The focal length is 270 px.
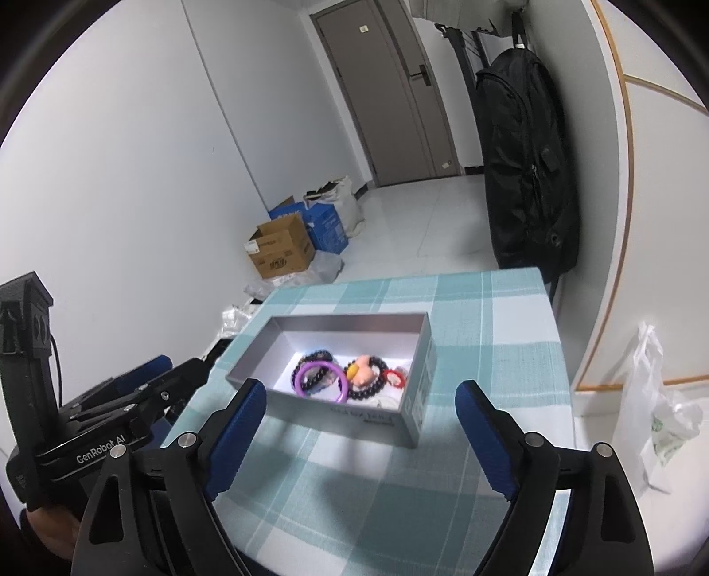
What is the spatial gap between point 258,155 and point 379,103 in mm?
1368

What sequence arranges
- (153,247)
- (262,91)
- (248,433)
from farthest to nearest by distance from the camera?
(262,91)
(153,247)
(248,433)

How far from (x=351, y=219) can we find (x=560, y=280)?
1.345 metres

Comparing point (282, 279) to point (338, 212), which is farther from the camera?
point (338, 212)

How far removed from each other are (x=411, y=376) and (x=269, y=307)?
1.091ft

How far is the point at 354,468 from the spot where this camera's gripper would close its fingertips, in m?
0.116

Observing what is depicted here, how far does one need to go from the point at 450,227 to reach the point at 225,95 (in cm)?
146.3

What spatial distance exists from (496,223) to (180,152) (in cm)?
123.0

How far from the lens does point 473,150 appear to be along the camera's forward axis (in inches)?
76.84

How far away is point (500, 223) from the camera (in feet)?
1.423

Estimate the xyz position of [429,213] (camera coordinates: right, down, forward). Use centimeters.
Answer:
(43.4, -60.6, 165.0)

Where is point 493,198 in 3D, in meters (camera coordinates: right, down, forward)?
(0.238, -0.197, 0.425)

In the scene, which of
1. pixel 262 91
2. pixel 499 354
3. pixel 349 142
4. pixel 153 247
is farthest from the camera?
pixel 349 142

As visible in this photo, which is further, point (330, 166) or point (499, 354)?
point (330, 166)

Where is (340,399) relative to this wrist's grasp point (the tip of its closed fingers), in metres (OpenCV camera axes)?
(-0.021, 0.050, 0.117)

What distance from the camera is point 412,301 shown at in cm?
34.7

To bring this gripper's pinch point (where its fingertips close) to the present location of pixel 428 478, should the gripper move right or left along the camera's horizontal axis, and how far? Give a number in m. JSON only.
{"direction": "right", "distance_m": 0.048}

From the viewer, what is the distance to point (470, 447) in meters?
0.179

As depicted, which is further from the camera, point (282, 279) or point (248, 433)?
point (282, 279)

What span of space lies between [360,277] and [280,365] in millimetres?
990

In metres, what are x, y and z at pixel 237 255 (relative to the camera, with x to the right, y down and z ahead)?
(-0.605, -0.253, 1.211)

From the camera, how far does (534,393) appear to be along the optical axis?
189 mm

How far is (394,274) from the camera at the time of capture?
47.81 inches

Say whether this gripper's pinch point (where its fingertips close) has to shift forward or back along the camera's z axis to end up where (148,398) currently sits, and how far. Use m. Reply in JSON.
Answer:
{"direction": "back", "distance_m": 0.024}

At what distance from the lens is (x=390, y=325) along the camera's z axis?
0.249m

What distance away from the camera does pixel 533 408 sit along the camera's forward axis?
0.180 meters

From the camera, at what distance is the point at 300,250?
46.78 inches
